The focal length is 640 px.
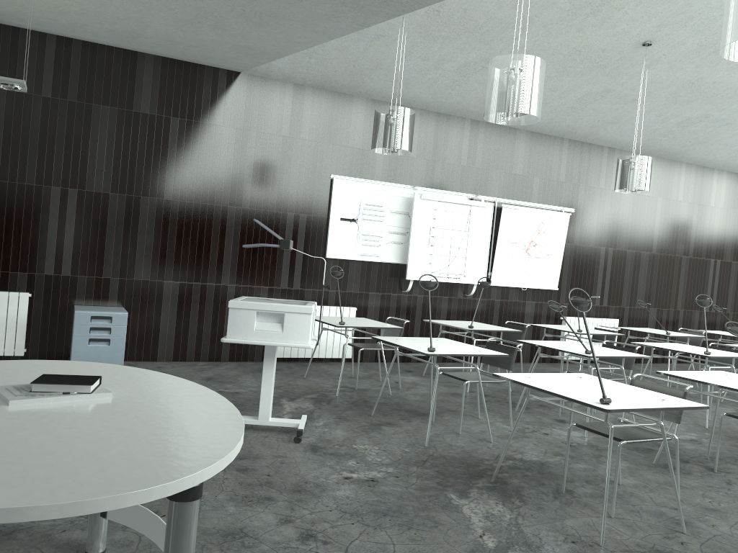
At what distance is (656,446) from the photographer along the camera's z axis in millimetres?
4942

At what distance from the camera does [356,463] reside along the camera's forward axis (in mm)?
3966

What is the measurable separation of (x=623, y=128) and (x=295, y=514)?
775 cm

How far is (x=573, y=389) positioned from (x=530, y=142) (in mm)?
6124

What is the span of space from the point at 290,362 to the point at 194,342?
45.3 inches

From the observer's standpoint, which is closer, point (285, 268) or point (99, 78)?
point (99, 78)

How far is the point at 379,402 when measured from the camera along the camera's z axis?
18.8 ft

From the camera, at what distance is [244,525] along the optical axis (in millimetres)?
2949

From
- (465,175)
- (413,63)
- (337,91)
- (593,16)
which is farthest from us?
(465,175)

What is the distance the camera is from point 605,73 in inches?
296

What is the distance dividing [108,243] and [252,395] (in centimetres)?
239

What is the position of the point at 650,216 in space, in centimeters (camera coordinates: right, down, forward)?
(438, -94, 995)

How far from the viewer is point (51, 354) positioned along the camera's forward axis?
6454 millimetres

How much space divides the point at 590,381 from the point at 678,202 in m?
7.64

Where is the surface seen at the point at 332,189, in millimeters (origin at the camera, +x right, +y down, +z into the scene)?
(-433, -1034, 7609)

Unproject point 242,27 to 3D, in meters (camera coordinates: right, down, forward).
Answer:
(-0.93, -1.83, 4.69)

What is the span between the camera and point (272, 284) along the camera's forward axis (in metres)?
7.39

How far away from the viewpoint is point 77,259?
650 centimetres

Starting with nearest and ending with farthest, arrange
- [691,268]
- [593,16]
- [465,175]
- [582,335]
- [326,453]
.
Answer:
1. [326,453]
2. [593,16]
3. [465,175]
4. [582,335]
5. [691,268]

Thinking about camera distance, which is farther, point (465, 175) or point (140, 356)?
point (465, 175)

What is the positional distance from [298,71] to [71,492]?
6.54 metres

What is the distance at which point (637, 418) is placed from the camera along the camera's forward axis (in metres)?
5.92
